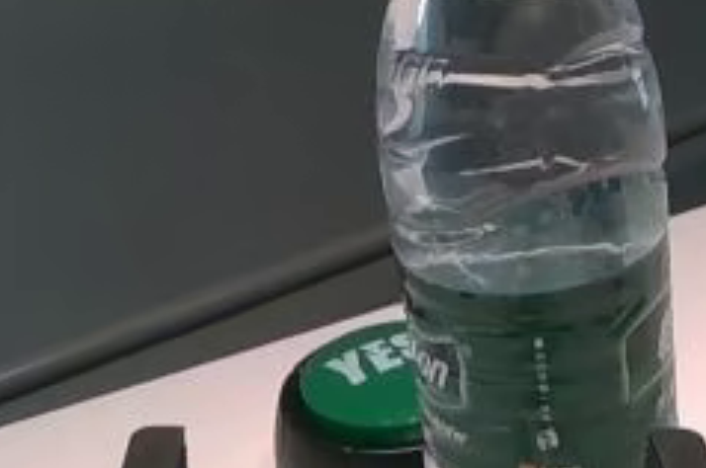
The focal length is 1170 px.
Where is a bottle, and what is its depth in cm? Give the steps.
Location: (520, 96)
Opposite edges: (393, 228), (666, 217)
Apparent size = √((666 - 393)² + (228 - 217)²) = 273 px
True size ≈ 5.8 cm
Distance from the camera = focal length · true size / apparent size = 1170 · 5.8 / 273 = 24.9 cm
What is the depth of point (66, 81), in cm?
87.6
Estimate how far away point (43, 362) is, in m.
0.710
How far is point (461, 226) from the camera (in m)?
0.241
